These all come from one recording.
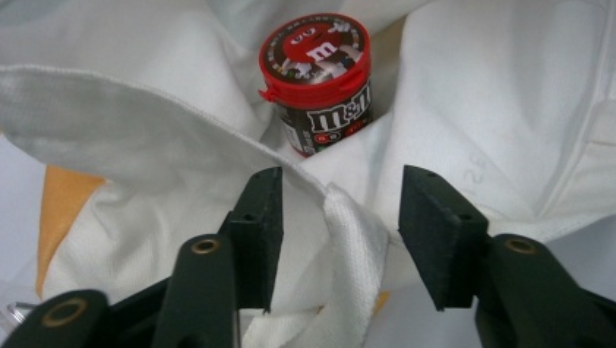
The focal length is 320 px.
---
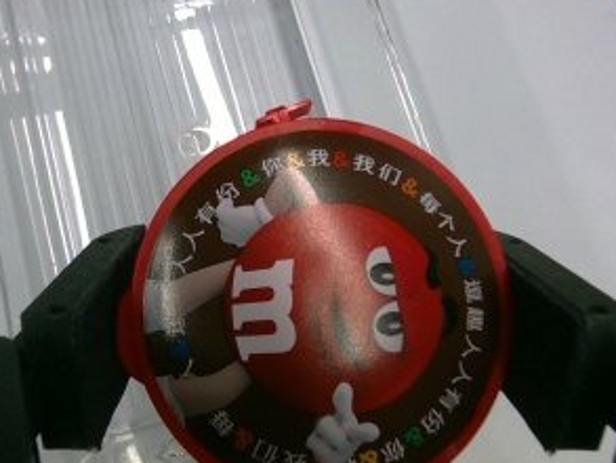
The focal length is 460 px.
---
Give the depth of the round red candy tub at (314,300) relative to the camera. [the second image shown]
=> It's roughly 3.0 inches from the lens.
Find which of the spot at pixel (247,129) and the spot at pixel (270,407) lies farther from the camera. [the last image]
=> That would be the spot at pixel (247,129).
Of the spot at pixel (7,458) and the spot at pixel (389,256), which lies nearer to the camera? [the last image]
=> The spot at pixel (7,458), I think.
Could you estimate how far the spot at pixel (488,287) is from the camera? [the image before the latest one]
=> It's about 2.6 inches away.
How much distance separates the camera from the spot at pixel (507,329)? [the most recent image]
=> 3.2 inches, roughly.
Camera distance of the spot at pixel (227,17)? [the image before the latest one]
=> Somewhere near 8.2 inches.
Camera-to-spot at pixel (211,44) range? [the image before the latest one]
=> The spot at pixel (211,44) sits about 8.1 inches away.
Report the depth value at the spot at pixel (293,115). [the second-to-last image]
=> That's 7.4 inches.
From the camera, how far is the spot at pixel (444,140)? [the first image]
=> 6.9 inches or so.
